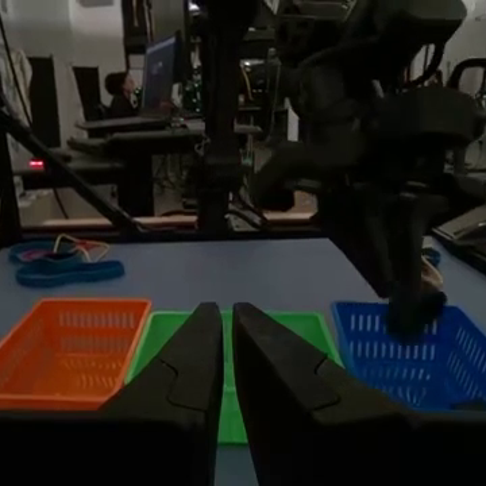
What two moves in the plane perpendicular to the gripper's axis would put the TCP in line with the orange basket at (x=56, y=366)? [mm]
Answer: Shift 135 millimetres left and 197 millimetres down.
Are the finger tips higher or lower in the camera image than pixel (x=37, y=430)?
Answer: In the camera image, the finger tips appear higher than pixel (x=37, y=430).
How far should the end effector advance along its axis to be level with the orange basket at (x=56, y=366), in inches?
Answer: About 10.0 inches, forward only.
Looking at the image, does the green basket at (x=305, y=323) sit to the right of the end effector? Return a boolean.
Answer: True
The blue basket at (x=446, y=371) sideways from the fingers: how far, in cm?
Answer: Roughly 21.5 centimetres right.
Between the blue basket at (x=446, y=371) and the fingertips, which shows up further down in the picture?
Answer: The blue basket at (x=446, y=371) is further down in the picture.
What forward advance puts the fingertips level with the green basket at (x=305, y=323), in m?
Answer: Looks like 0.242 metres.
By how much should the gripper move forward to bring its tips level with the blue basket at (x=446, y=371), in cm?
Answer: About 22.4 centimetres, forward only.
